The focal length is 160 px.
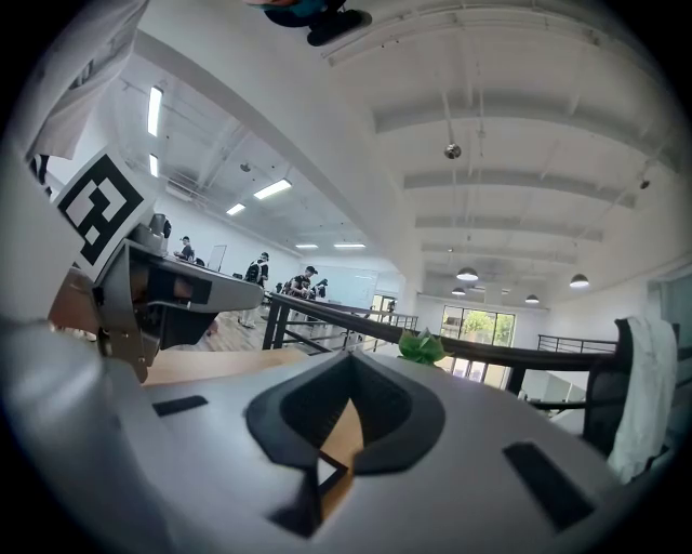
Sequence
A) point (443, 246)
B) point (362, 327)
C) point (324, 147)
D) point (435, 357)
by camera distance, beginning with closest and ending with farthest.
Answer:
point (435, 357) → point (362, 327) → point (324, 147) → point (443, 246)

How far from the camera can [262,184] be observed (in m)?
3.72

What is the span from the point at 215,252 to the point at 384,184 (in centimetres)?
476.9

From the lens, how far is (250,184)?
3.74 m

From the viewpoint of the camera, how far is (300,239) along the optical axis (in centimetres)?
617.1

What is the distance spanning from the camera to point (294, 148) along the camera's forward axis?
3.774ft

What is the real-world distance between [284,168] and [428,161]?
297.0 cm

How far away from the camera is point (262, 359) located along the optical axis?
2.020 ft

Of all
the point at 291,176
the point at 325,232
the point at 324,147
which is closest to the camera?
the point at 324,147

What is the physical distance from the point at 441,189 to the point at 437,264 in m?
3.13

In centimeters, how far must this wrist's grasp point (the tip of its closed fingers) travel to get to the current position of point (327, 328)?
229.3

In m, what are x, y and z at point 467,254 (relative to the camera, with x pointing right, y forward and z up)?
(3.693, 4.452, 0.578)

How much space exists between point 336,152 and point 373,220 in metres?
1.11

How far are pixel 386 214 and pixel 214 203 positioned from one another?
17.865 feet

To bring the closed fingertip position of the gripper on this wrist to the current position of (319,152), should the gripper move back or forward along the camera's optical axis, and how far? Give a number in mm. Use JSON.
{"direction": "forward", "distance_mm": 1236}

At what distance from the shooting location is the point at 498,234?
3354 mm

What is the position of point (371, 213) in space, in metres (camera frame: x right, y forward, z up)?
(0.316, 2.294, 0.872)

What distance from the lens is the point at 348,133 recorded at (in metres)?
1.62

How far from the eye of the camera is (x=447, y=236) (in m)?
4.25

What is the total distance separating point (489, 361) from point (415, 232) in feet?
14.68

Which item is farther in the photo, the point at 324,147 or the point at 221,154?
the point at 221,154

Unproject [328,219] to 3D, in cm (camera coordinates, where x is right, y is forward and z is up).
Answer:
(-68.4, 498.9, 171.5)

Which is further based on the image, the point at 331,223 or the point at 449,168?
the point at 331,223

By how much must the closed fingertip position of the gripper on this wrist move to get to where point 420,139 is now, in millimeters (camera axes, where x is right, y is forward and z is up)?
(1125, 1936, 2191)

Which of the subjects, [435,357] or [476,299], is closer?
[435,357]

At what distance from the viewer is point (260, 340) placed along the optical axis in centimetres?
251.1

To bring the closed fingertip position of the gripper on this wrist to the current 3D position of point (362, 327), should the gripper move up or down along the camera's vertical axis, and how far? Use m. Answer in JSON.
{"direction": "down", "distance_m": 0.224}
